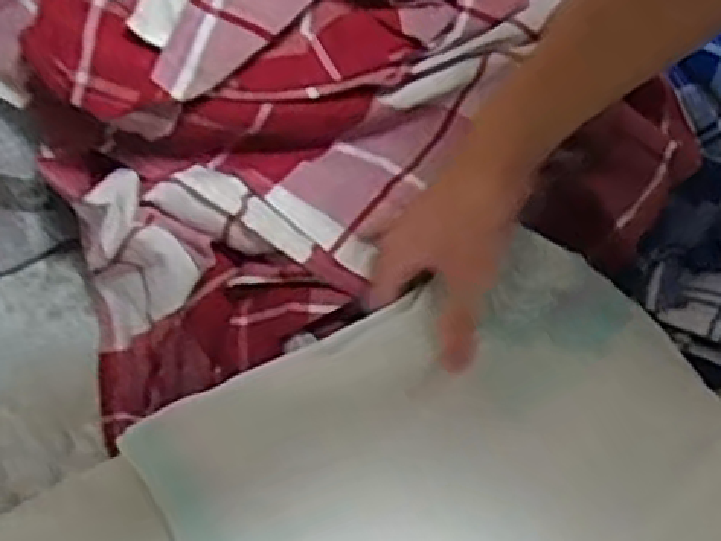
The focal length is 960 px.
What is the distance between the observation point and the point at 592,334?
0.544 meters

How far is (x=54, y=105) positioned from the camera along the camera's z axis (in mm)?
601

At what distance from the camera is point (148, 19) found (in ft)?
1.803

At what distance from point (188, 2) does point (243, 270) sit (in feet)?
0.514

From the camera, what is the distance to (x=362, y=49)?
0.551 m

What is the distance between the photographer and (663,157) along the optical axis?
55.9 cm

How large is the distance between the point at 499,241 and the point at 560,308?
5.2 centimetres

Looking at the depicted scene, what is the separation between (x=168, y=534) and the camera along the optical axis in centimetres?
53.4

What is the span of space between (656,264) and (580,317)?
0.079 m

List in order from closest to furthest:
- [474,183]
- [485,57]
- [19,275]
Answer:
[474,183]
[485,57]
[19,275]

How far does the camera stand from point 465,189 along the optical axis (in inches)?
19.77

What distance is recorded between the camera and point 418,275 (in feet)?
1.780

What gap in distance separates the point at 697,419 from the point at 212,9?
35.4 cm

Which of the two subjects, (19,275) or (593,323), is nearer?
(593,323)

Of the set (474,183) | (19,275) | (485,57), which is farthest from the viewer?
(19,275)

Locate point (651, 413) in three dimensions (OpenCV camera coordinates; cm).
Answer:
(17.0, 8.4, 54.1)

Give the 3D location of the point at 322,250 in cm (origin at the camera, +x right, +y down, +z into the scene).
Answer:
(-2.0, -1.1, 56.3)

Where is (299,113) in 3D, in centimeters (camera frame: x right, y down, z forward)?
(-3.2, -8.8, 56.8)

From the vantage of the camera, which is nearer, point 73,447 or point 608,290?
point 608,290

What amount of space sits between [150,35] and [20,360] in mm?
240

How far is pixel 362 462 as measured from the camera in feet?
1.773

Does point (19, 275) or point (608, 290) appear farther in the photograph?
point (19, 275)

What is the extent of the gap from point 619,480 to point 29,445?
352mm
